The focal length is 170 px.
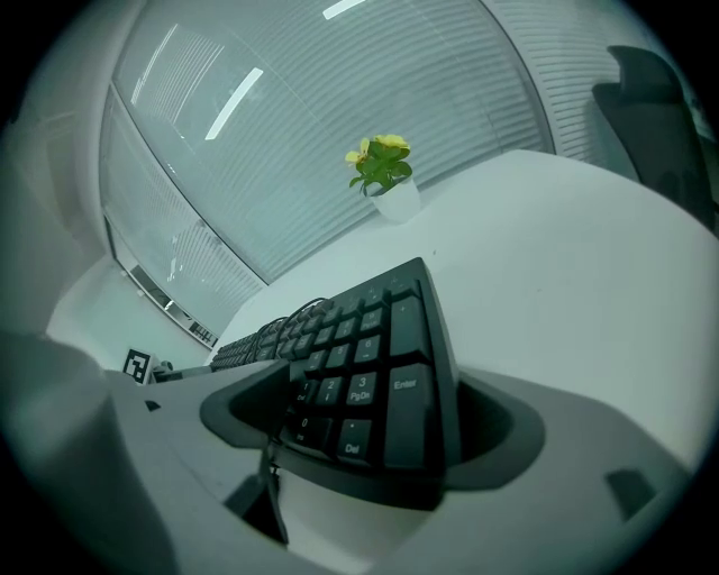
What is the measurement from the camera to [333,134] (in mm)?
341

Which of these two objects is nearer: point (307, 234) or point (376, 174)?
point (376, 174)

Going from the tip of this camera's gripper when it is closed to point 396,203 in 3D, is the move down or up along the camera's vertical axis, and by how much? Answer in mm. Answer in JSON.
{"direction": "up", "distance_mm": 192}

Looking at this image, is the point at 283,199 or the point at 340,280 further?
the point at 283,199

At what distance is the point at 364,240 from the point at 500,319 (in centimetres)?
27.6

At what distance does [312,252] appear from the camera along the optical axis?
570 mm

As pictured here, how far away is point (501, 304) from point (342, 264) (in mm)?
267

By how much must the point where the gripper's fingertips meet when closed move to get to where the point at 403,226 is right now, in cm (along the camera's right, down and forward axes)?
(8.1, -15.0, 16.7)

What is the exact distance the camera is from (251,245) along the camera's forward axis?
22.20 inches

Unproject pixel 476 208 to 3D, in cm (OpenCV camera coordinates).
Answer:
(14.7, -9.5, 17.9)

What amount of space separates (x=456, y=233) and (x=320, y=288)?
23.8cm

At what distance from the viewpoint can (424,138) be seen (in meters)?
0.321

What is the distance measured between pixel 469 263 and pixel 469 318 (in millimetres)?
55

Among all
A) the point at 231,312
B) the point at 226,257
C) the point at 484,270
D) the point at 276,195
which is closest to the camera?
the point at 484,270

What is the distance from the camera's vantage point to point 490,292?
4.15 inches

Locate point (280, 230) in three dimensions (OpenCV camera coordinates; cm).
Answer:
(-26.8, -17.9, 52.5)

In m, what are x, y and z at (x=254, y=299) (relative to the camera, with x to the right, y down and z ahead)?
(-0.455, 0.066, 0.661)

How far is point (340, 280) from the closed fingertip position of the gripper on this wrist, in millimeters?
185

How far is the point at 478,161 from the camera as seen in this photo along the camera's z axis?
28.4 cm

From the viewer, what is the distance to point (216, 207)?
1.534 ft

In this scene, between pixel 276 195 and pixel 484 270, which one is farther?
pixel 276 195

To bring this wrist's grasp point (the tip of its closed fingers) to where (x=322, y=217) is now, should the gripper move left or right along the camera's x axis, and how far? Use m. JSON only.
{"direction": "left", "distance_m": 0.106}

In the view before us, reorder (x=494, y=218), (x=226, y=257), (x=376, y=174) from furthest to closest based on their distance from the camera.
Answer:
(x=226, y=257), (x=376, y=174), (x=494, y=218)

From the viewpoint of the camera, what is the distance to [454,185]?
267 mm

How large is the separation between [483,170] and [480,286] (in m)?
0.285

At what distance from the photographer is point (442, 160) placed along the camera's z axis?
347mm

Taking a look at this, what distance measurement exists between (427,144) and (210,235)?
800 millimetres
